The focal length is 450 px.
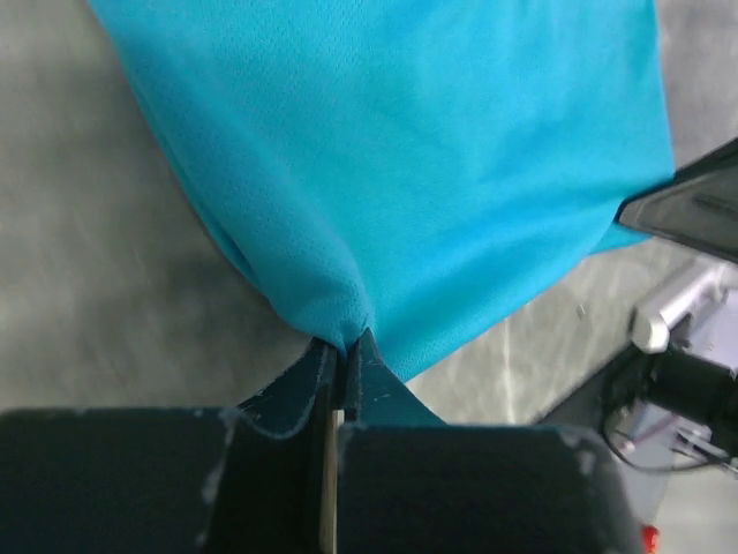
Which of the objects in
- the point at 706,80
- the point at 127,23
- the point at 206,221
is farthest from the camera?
the point at 706,80

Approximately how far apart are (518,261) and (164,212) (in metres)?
0.146

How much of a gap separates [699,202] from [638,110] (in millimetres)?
56

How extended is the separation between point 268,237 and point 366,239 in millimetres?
44

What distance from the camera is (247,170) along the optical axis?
0.403ft

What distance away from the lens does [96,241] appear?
0.111 m

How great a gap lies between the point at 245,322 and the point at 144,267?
0.120 feet

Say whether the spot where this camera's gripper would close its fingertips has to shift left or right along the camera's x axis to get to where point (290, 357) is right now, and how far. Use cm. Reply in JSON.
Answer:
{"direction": "left", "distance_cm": 2.2}

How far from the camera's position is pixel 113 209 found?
111 millimetres

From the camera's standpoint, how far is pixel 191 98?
11.2 centimetres

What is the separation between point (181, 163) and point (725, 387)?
48.2cm

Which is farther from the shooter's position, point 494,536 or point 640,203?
point 640,203

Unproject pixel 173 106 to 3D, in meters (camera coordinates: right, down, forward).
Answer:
(-0.048, -0.043, 0.110)

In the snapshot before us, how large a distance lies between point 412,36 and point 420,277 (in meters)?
0.086

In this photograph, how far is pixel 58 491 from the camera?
0.030m

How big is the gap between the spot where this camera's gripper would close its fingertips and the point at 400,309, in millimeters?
31

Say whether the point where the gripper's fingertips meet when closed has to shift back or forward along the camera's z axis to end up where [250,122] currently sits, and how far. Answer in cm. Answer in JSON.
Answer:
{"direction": "back", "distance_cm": 2.2}

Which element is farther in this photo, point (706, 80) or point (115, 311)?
point (706, 80)

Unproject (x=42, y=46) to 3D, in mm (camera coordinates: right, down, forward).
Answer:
(-68, -49, 94)

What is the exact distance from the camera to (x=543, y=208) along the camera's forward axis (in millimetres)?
208

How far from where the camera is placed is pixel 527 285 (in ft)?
0.659

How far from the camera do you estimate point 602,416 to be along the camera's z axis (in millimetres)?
414

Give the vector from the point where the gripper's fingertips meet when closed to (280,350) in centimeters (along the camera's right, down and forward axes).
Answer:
(-2.4, 0.7, 0.9)

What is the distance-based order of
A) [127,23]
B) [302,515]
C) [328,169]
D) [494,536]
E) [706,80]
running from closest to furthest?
[494,536] < [302,515] < [127,23] < [328,169] < [706,80]

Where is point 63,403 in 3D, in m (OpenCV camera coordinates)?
(-0.080, 0.032, 0.117)

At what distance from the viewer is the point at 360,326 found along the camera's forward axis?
13.8 cm

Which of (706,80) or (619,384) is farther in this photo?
(619,384)
